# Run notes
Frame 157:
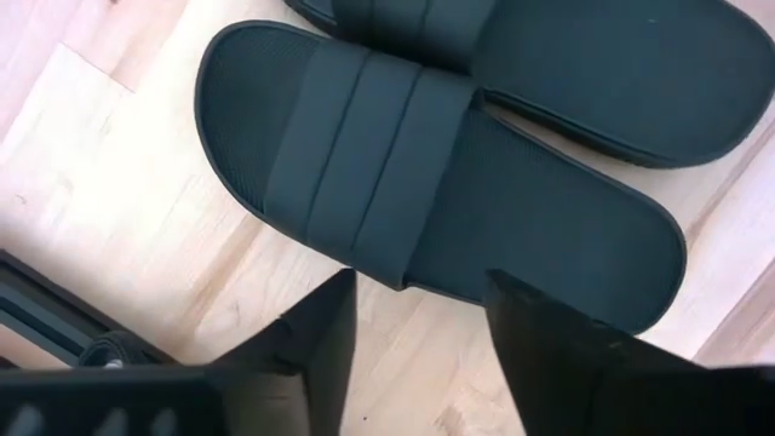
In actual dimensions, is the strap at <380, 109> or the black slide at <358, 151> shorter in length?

strap

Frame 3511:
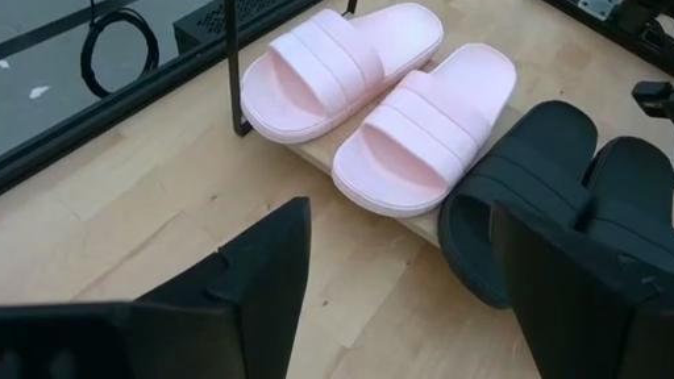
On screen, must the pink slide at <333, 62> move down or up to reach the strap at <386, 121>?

down

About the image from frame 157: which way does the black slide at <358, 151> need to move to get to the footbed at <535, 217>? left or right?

right

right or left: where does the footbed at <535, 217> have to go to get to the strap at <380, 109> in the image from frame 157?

left

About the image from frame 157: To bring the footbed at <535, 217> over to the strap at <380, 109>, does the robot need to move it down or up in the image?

up

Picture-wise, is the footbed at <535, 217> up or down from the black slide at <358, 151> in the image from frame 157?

down

